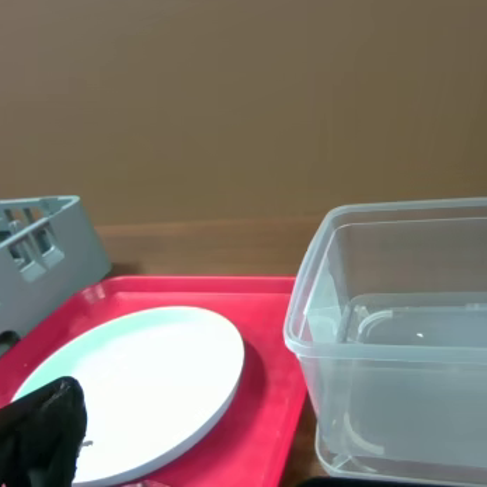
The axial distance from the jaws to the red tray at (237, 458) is 5.3 inches.
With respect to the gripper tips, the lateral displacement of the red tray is 1.7 inches to the left.
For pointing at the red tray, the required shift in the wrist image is down.
